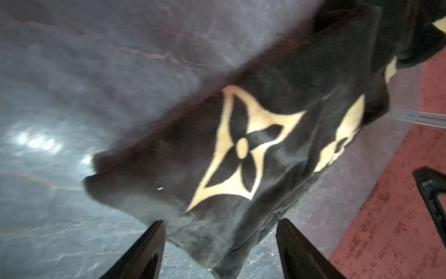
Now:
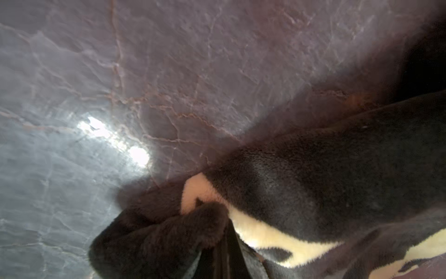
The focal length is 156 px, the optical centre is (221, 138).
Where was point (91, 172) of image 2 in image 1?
[149, 85]
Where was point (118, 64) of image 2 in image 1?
[168, 9]
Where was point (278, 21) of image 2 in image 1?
out of view
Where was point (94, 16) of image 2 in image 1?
out of view
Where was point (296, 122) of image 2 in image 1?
[264, 56]
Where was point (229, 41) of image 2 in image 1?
[227, 0]
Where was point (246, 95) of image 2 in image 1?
[237, 35]
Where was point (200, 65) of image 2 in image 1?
[213, 14]
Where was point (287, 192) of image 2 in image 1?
[267, 87]
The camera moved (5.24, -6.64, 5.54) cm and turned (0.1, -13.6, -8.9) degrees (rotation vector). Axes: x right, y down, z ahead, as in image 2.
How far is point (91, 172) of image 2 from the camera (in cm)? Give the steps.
Same point in image 1: (149, 85)
Lens distortion: small
Corrected for the turn = (149, 85) rotated by (-0.1, 13.6, 8.9) degrees = (198, 82)
Disparity in x = 198 - 91 = 107 px
Pixels from centre = 198 - 221 = -23 px
Depth = (focal length · move right - pixels from centre · move ahead) / disparity = (156 · 5.24 - (-23) · 5.54) / 107 = (817.44 - (-127.42)) / 107 = 944.86 / 107 = 8.8 cm
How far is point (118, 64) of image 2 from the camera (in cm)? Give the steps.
Same point in image 1: (168, 9)
Lens distortion: small, but non-square pixels can throw off triangulation
Depth by eye ≈ 7.4 cm
